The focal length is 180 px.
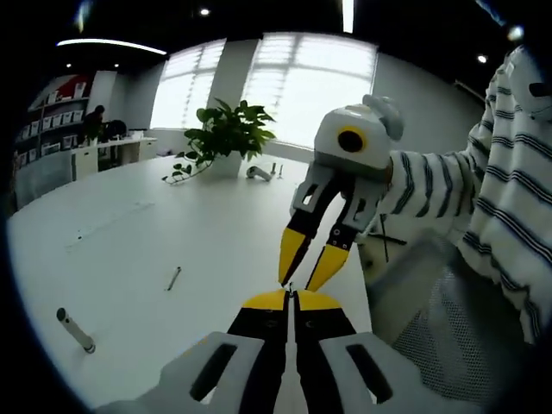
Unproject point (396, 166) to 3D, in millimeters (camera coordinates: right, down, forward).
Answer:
(149, -61, 215)

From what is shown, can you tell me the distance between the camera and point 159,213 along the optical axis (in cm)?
38.5

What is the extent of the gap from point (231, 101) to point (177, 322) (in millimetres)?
2825

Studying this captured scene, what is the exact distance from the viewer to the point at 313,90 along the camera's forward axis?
2.028 meters

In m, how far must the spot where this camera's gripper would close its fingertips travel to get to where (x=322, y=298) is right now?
0.029

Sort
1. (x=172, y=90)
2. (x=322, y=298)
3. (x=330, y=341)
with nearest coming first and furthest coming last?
(x=330, y=341) < (x=322, y=298) < (x=172, y=90)

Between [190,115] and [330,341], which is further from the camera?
[190,115]

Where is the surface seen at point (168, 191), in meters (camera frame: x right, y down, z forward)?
(-0.402, -0.063, 0.517)

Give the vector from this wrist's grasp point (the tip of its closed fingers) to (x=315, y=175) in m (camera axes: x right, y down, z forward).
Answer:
(0.024, -0.095, 0.069)

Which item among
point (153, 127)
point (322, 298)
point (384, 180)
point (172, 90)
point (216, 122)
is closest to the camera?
point (322, 298)

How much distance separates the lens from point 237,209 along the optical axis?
0.511 meters

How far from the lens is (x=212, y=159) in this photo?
647 millimetres

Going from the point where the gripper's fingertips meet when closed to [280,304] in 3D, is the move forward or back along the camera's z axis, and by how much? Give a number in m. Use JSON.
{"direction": "back", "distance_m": 0.024}

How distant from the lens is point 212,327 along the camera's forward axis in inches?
7.04

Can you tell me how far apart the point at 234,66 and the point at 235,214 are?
2.830m

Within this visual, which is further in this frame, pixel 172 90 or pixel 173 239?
pixel 172 90

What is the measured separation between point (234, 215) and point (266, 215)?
9.6cm

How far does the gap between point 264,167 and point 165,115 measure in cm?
320.0

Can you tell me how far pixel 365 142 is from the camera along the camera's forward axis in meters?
0.137

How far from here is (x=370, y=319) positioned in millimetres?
230

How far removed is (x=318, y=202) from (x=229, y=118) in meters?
0.725

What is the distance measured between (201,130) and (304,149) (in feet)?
5.867

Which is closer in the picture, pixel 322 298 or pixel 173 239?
pixel 322 298

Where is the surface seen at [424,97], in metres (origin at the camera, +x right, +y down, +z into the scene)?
(1.804, -1.499, 1.536)

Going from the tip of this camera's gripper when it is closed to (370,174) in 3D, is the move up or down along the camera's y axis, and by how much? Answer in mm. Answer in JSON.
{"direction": "up", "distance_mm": 94}

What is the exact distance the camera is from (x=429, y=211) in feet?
0.772

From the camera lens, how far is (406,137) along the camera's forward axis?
1815 millimetres
